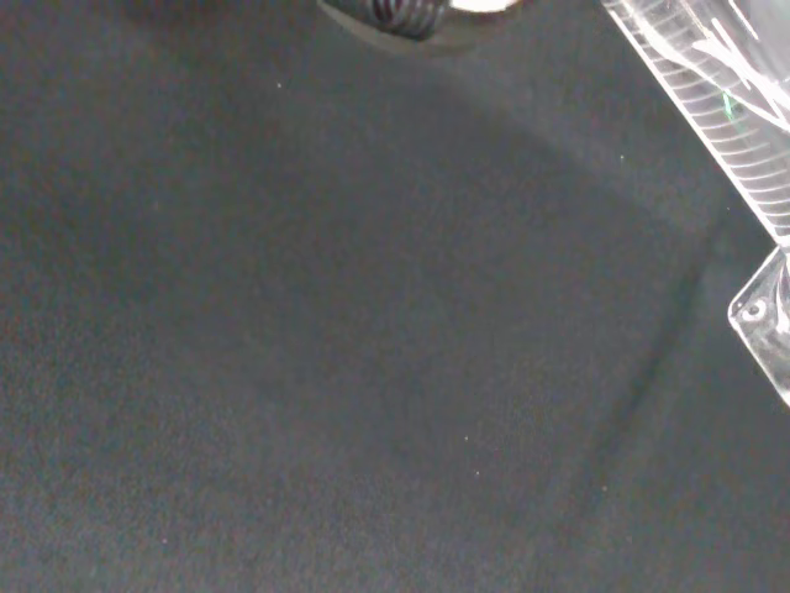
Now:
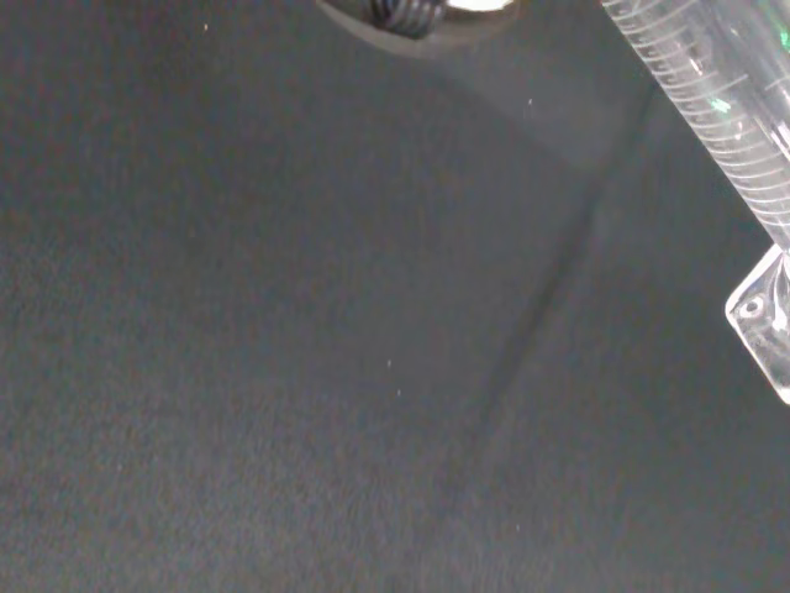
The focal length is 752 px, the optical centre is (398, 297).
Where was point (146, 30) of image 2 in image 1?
[223, 90]
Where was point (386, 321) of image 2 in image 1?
[464, 392]
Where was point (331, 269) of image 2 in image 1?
[403, 332]
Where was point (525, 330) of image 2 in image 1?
[624, 409]
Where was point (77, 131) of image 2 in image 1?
[150, 186]
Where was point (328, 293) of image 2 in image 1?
[400, 358]
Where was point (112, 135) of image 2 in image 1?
[185, 190]
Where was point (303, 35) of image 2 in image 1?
[377, 94]
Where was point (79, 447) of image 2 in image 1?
[129, 516]
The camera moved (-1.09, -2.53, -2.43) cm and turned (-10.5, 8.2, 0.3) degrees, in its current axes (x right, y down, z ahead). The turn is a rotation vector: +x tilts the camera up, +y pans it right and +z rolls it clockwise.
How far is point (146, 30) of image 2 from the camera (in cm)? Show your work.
In image 1: (223, 90)
Lens distortion: small
With the camera's turn undone = (223, 90) rotated by (10.5, -8.2, -0.3) degrees = (85, -81)
Parallax in y = -81 - 30 = -111 px
Pixels from centre = -81 - 297 = -378 px
Depth = (focal length * move down - pixels from centre * move ahead) / parallax = (752 * (-2.53) - (-378) * (-2.43)) / (-111) = (-1902.56 - 918.54) / (-111) = -2821.1 / (-111) = 25.4 cm
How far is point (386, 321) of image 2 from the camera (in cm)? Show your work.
In image 1: (464, 392)
Lens distortion: small
With the camera's turn undone = (464, 392) rotated by (10.5, -8.2, -0.3) degrees = (356, 253)
Parallax in y = 253 - 321 = -68 px
Pixels from centre = 253 - 297 = -44 px
Depth = (focal length * move down - pixels from centre * move ahead) / parallax = (752 * (-2.53) - (-44) * (-2.43)) / (-68) = (-1902.56 - 106.92) / (-68) = -2009.48 / (-68) = 29.6 cm
